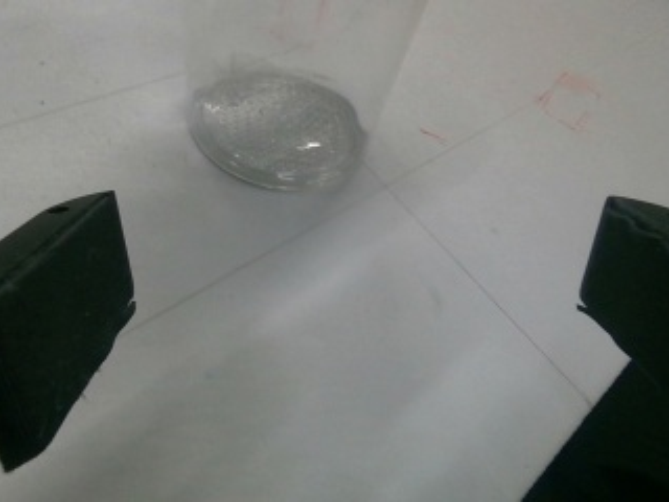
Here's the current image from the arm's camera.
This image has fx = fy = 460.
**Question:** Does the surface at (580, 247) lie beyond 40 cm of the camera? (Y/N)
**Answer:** N

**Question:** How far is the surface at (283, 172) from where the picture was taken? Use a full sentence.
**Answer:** The surface at (283, 172) lies at roughly 17.5 cm from the camera.

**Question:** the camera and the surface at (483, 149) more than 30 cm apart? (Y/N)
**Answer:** N

